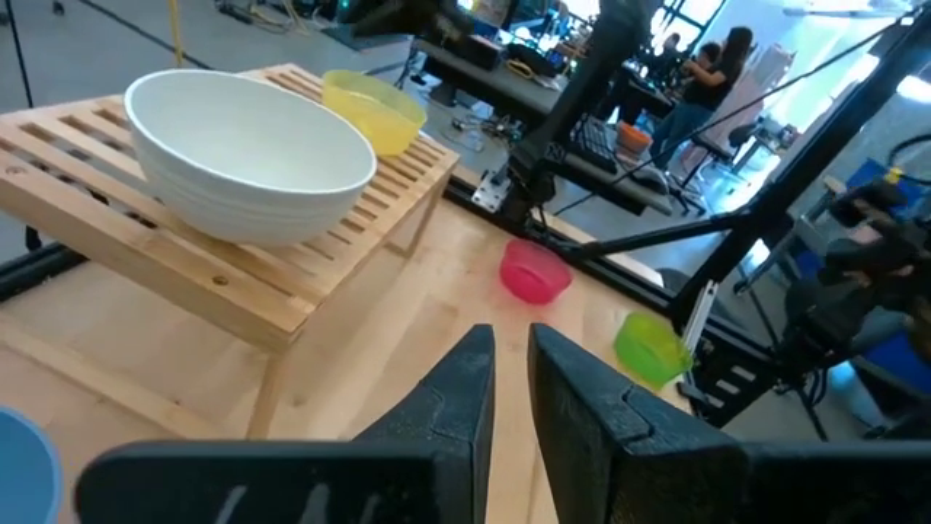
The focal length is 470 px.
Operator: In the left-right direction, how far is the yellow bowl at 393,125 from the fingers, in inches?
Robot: Left by 3.6 in.
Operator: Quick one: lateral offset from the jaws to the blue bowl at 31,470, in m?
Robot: Left by 0.262 m.
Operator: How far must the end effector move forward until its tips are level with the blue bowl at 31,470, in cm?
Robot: 11.5 cm.
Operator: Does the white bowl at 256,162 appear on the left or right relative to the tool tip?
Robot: Left.
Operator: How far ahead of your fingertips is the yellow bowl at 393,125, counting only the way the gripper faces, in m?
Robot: 0.425 m.
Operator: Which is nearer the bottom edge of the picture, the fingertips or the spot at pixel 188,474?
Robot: The spot at pixel 188,474.
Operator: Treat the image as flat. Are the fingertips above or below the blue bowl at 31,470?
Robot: Above.
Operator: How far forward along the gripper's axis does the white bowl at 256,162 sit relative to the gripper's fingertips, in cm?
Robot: 26.5 cm.
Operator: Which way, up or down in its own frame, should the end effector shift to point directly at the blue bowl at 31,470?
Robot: Down.
